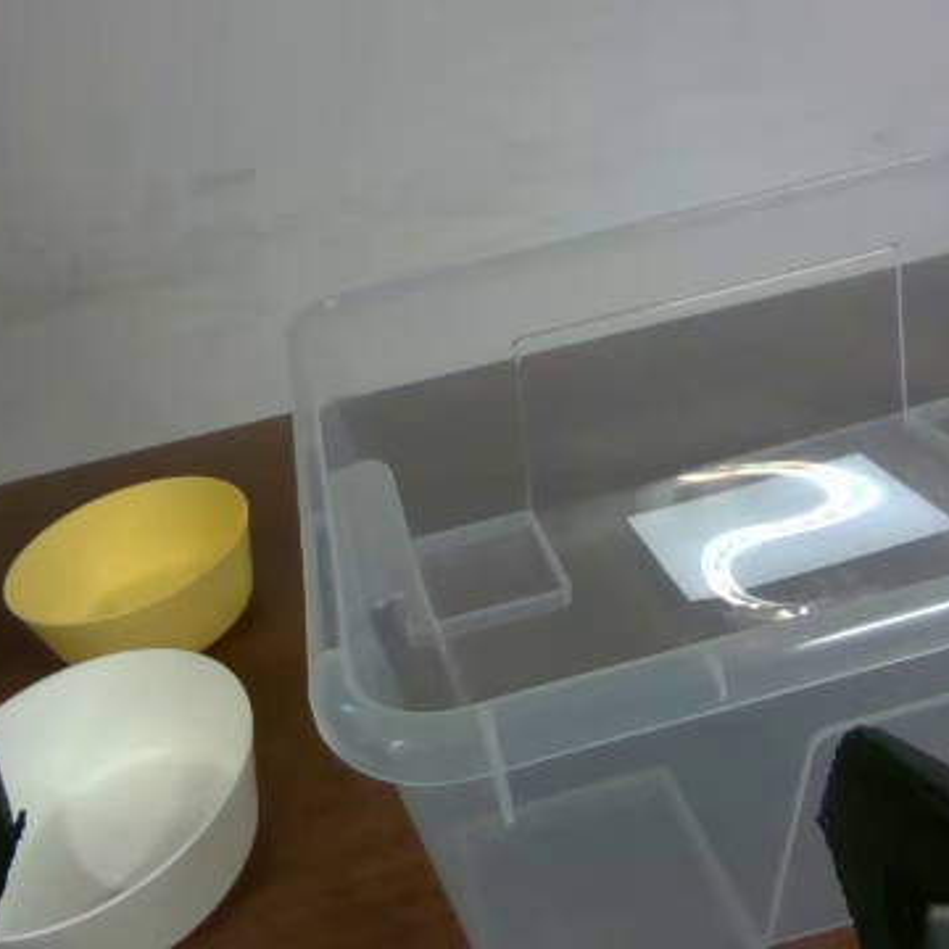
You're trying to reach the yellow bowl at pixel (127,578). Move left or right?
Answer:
left
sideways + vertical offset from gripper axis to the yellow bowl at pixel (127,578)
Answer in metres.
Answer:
left: 0.156 m, down: 0.171 m
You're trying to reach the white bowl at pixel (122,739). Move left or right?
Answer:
left
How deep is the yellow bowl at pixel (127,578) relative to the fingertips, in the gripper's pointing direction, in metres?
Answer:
0.305 m
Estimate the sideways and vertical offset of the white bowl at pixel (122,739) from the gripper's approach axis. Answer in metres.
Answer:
left: 0.121 m, down: 0.171 m
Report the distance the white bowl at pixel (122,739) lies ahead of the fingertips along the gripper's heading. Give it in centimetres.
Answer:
18.7 cm
